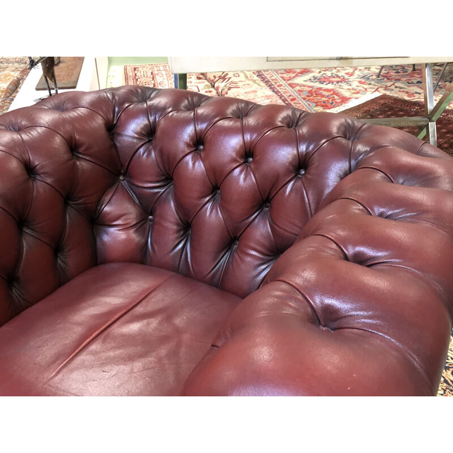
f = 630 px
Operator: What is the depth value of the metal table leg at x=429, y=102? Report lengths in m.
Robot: 3.52 m.
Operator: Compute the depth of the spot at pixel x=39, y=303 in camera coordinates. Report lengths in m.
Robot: 2.35 m.
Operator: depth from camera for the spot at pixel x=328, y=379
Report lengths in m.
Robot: 1.64 m.
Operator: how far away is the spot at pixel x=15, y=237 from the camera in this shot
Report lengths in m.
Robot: 2.30 m.
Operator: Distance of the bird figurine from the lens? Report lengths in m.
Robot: 3.08 m.
